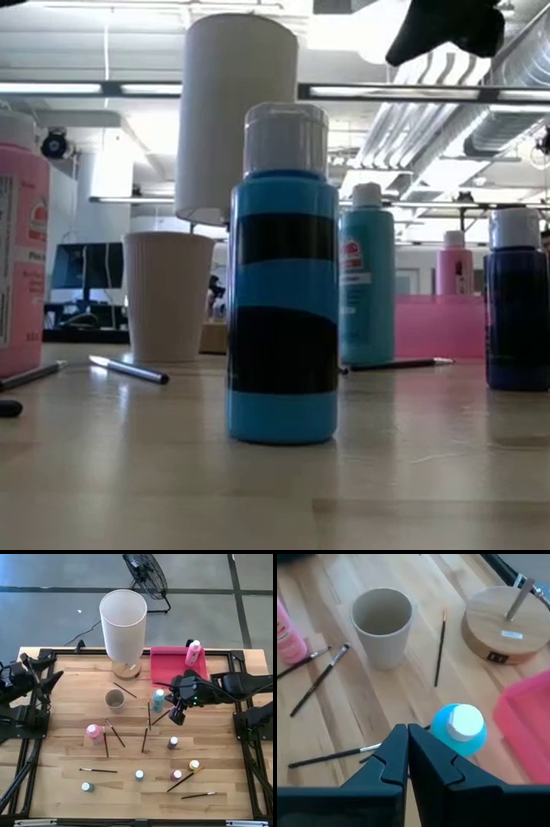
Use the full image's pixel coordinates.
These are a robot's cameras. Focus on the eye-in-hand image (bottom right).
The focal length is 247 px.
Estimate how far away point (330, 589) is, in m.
0.486
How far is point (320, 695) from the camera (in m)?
0.393
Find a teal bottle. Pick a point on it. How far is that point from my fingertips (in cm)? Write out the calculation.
Where the fingertips would meet: pixel (411, 732), depth ≈ 10.9 cm
Teal bottle: pixel (462, 728), depth ≈ 19.8 cm
Ahead = object depth - fingertip depth = 19.8 - 10.9 = 8.9 cm
Right of the fingertips ≈ 5.0 cm
Down from the fingertips ≈ 1.1 cm
Distance = sqrt(ahead^2 + right^2 + down^2) = sqrt(8.9^2 + 5.0^2 + 1.1^2) = 10.3 cm
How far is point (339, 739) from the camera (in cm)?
36.4
